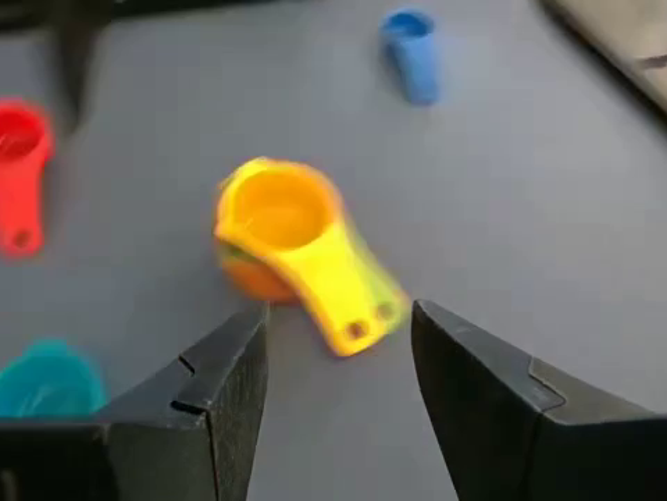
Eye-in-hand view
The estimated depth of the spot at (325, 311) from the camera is 0.265 m.
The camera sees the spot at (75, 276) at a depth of 0.324 m.
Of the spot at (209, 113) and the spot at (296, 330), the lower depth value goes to the spot at (296, 330).
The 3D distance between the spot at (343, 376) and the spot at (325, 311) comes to 0.062 m.
